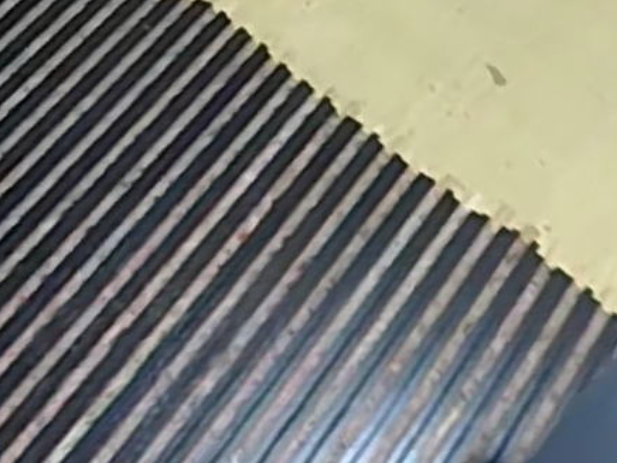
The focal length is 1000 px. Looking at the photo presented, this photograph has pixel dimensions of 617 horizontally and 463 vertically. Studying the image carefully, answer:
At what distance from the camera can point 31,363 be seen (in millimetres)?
446

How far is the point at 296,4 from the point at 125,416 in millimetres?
290

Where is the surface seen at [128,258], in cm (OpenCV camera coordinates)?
(-8.6, 1.3, 47.4)

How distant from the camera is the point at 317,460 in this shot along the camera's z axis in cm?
44.9

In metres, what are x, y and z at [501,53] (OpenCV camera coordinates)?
(0.115, -0.108, 0.617)

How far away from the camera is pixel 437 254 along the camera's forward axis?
49.6 centimetres

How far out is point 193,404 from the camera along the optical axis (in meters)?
0.446

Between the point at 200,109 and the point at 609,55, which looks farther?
the point at 609,55

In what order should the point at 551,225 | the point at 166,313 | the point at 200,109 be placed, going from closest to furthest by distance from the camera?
the point at 166,313 < the point at 200,109 < the point at 551,225

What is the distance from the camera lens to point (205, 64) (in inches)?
20.71

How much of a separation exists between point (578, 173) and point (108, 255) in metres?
0.274

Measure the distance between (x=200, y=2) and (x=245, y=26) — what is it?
1.12 inches

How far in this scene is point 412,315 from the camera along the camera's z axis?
481 millimetres

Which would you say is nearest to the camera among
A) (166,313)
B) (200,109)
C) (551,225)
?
(166,313)

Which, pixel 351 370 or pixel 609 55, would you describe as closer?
pixel 351 370

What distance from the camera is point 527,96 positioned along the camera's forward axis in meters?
0.605

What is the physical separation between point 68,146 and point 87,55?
2.22 inches

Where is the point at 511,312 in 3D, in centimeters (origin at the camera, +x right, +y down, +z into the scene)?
(9.2, 3.6, 48.6)

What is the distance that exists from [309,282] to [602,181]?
0.200 m

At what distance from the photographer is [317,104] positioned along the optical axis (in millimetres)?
523

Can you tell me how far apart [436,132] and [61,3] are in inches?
8.91

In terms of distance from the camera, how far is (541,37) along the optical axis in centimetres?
62.6
